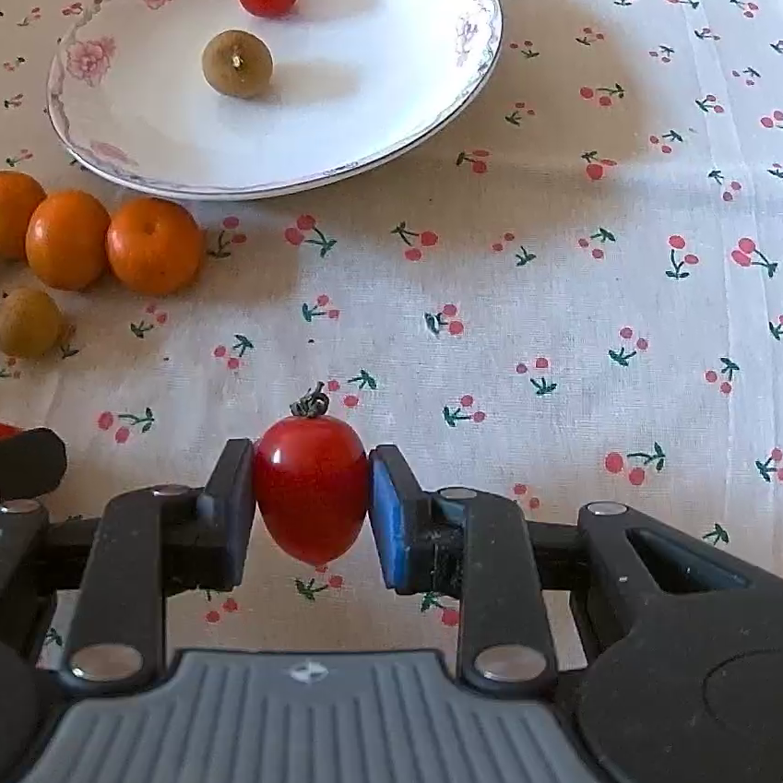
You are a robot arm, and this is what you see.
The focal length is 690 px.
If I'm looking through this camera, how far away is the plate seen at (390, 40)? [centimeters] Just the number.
27.4
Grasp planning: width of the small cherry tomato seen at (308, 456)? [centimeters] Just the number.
2.5
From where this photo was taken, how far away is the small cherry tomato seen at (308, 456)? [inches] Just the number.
5.2
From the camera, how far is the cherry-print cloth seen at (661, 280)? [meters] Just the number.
0.207
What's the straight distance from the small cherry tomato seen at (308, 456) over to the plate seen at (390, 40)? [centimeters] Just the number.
20.2
